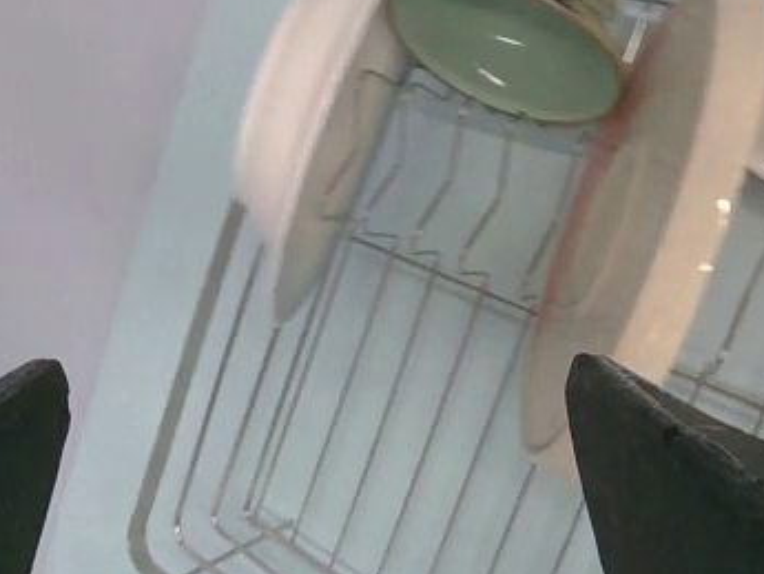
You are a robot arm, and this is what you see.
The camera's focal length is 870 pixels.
To bring the cream plate near (649, 209) to the horizontal middle of the image, push it to the left.
If the robot picked up the white plate near (302, 134), it would carry it to the cream plate near (649, 209) by moving it to the right in the frame.
